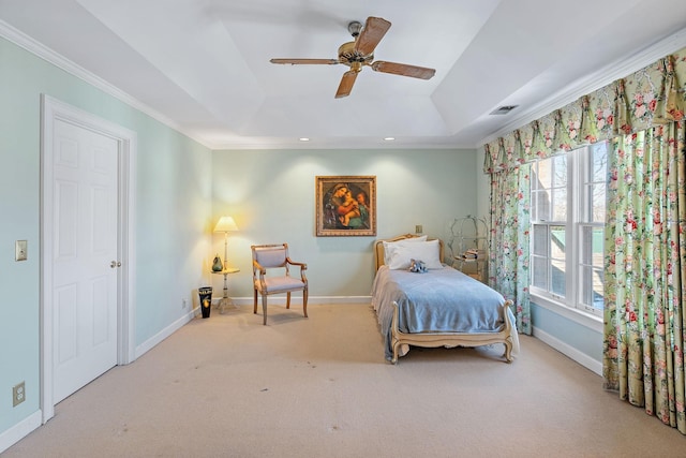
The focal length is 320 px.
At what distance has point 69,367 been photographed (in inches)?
100

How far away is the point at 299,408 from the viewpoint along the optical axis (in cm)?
237

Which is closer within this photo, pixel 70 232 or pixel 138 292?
pixel 70 232

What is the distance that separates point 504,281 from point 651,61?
2.62 metres

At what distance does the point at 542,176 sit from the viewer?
381 centimetres

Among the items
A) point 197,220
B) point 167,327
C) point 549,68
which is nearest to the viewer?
point 549,68

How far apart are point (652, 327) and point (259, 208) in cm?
467

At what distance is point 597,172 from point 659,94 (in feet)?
3.49

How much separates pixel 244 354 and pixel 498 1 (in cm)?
378

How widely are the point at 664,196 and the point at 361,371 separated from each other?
2580 mm

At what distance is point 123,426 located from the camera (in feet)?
7.09

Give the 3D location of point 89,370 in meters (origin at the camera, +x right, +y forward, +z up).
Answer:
(-2.15, 2.75, -1.20)

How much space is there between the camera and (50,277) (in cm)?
229

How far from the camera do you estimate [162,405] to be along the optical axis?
239 centimetres

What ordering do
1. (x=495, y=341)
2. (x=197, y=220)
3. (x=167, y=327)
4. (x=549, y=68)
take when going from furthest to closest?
(x=197, y=220), (x=167, y=327), (x=495, y=341), (x=549, y=68)

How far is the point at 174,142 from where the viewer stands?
13.0ft

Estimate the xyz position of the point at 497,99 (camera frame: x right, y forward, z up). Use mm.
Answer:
(1541, 3230, 1291)

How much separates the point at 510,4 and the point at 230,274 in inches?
186

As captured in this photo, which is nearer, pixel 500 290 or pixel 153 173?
pixel 153 173

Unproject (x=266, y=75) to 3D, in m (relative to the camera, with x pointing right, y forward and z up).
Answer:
(-0.87, 3.68, 1.74)

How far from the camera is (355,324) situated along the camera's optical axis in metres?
4.22

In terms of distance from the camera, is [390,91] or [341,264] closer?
[390,91]

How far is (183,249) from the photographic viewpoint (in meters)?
4.19
